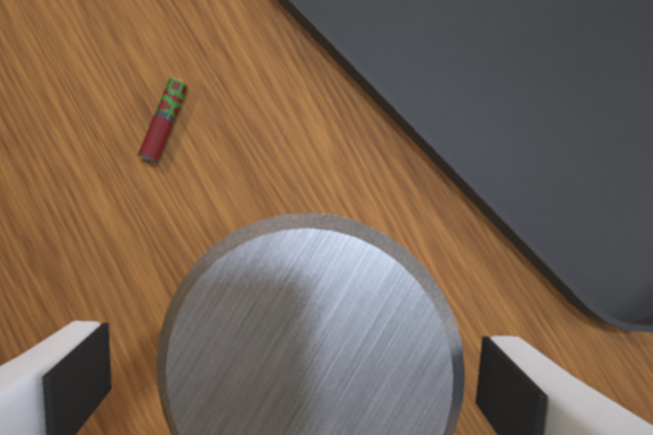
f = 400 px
To be level with the battery, the gripper must still advance 0.114 metres.
To be level with the tray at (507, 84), the gripper must still advance 0.116 metres.
To be level with the spot at (365, 67), the gripper must still advance 0.122 metres.
To be level with the spot at (542, 177), the gripper must still advance 0.105 metres.
To be level with the spot at (272, 123), the gripper must still advance 0.121 metres.
For the TCP to aim directly at the can, the required in-plane correction is 0.004 metres to the right and 0.005 metres up.
To center on the tray, the arm must translate right.
Relative to the end effector, the battery falls on the left.
